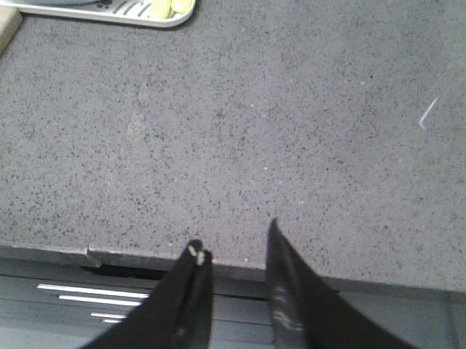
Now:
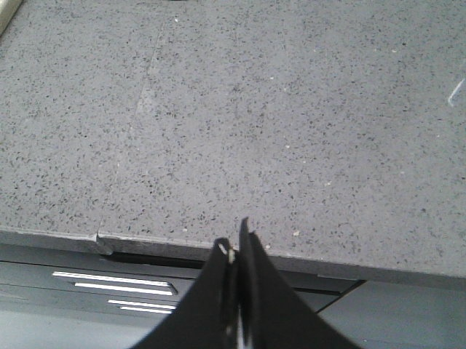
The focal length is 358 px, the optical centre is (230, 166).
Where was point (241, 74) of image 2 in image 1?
[224, 101]
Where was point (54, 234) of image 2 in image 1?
[47, 248]
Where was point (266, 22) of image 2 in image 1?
[248, 53]
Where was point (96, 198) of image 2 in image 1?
[87, 215]
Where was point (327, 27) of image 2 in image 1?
[303, 60]
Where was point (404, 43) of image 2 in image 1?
[371, 76]
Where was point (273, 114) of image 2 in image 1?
[253, 138]
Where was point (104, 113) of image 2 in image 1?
[96, 135]
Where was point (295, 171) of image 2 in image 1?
[272, 190]
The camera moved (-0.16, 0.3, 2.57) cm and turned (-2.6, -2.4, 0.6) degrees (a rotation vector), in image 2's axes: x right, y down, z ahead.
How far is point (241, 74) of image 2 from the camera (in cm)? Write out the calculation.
Match in image 1: (224, 101)
Lens distortion: small
With the camera's turn undone = (224, 101) rotated by (2.6, 2.4, -0.6) degrees = (238, 84)
Shift in y = 84 - 74 = 10 px
Pixels from centre = 84 - 166 = -82 px
Depth = (focal length × move down - pixels from centre × move ahead) / shift = (358 × 0.3 - (-82) × 2.57) / 10 = (107.4 - (-210.74)) / 10 = 318.14 / 10 = 31.8 cm
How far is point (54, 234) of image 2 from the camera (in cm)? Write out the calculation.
Match in image 1: (47, 248)
Lens distortion: small
With the camera's turn undone = (47, 248) rotated by (2.6, 2.4, -0.6) degrees = (68, 231)
Shift in x = 68 - 54 = 14 px
Pixels from centre = 68 - 230 = -162 px
Depth = (focal length × move right - pixels from centre × move ahead) / shift = (358 × (-0.16) - (-162) × 2.57) / 14 = (-57.28 - (-416.34)) / 14 = 359.06 / 14 = 25.6 cm
